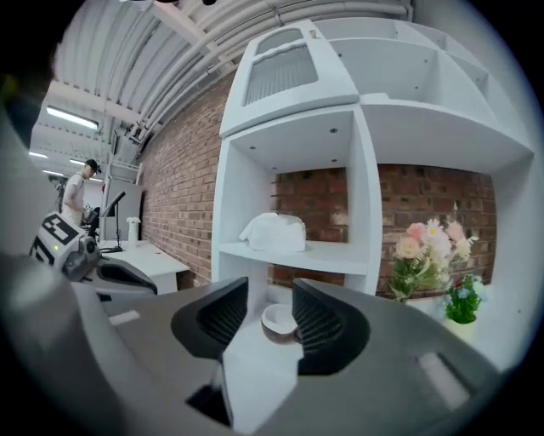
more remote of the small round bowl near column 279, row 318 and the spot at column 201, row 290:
small round bowl near column 279, row 318
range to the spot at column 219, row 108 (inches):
31.5
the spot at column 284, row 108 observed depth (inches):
7.5
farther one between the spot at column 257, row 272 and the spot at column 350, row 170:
spot at column 257, row 272
